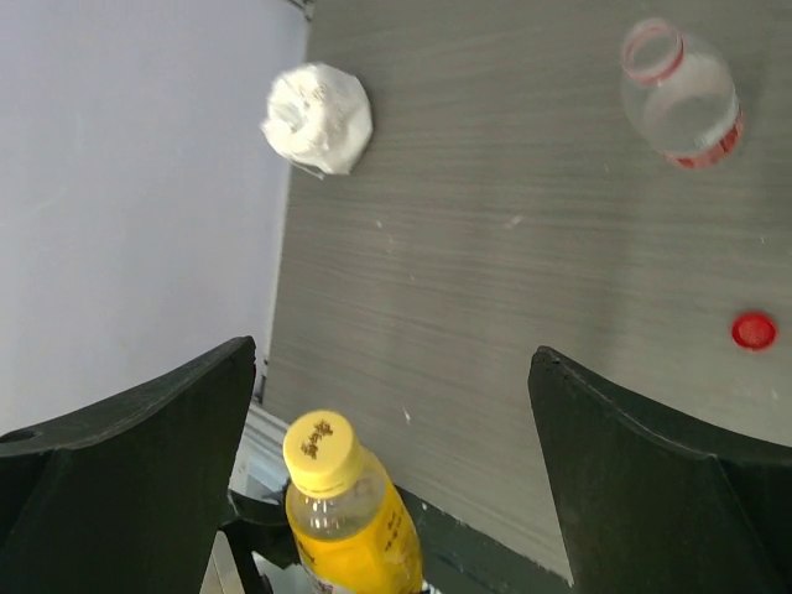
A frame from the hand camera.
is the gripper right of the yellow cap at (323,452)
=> yes
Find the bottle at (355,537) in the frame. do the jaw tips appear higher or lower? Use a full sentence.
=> In the frame, the jaw tips appear higher than the bottle at (355,537).
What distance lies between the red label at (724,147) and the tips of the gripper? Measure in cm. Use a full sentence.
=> The Euclidean distance from the gripper fingertips to the red label at (724,147) is 37.3 cm.
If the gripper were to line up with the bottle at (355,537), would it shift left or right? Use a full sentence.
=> With respect to the fingers, the bottle at (355,537) is located on the left.
